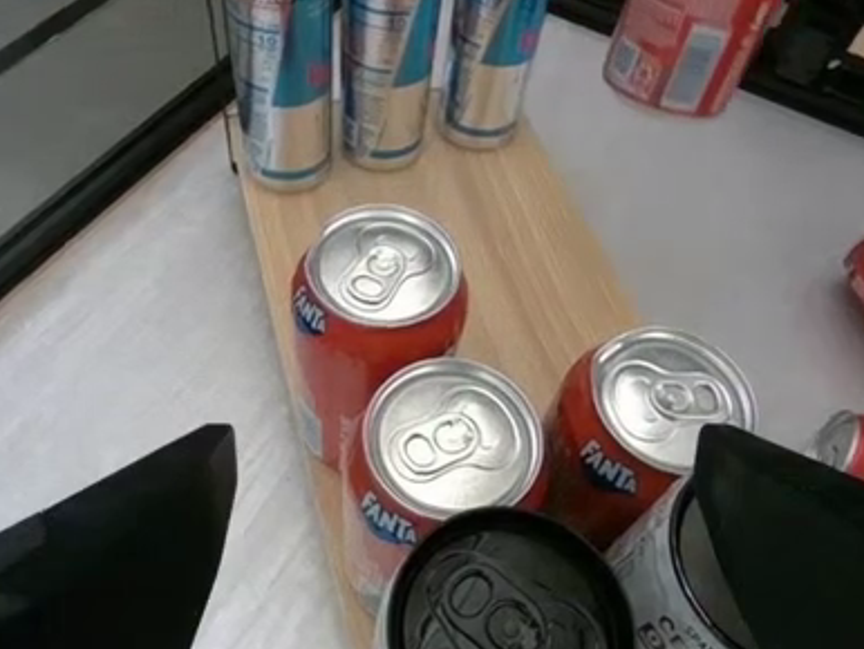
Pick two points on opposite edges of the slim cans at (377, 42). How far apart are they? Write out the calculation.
True size ≈ 4.8 cm
Edge pixels: (343, 42), (435, 44)
Size in pixels = sqrt((435 - 343)^2 + (44 - 42)^2) = 92 px
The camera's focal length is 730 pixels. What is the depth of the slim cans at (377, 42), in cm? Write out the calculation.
Distance from the camera = focal length * true size / size in pixels = 730 * 4.8 / 92 = 38.1 cm
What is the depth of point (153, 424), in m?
0.39
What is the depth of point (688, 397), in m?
0.23
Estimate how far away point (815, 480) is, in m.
0.08
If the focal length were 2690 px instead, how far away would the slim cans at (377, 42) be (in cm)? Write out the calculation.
Distance from the camera = focal length * true size / size in pixels = 2690 * 4.8 / 92 = 140.3 cm
